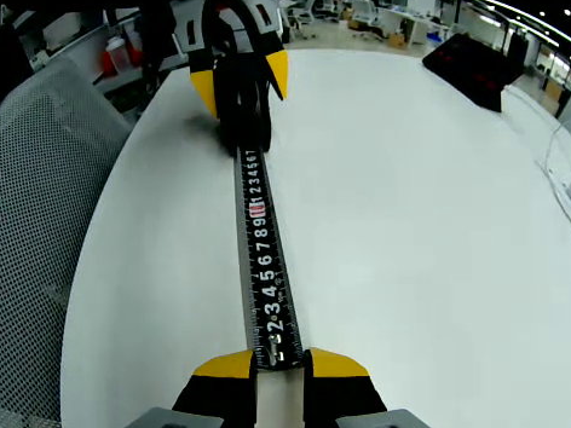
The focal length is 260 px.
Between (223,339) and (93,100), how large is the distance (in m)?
0.35

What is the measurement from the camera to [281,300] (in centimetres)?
13.2

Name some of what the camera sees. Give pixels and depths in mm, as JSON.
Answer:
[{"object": "blade", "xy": [264, 267], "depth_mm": 146}]

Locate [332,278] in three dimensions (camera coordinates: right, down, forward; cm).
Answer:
(2.9, 4.0, 15.2)

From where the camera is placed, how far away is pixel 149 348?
122 mm

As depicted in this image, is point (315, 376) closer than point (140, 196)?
Yes

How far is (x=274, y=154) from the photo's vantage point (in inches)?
9.13

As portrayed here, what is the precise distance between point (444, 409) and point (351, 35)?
4.09 m

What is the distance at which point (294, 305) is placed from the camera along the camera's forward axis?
0.14 meters

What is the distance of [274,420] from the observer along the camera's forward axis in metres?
0.10

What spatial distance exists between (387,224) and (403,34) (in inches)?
169.81

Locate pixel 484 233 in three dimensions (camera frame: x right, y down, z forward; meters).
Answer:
(0.169, 0.015, 0.169)

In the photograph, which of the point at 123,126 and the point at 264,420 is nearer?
the point at 264,420

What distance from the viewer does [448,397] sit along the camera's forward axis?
97mm

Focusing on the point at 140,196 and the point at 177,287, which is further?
the point at 140,196

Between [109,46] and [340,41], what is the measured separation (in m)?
2.94

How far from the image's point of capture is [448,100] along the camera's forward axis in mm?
335

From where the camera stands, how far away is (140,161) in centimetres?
23.9
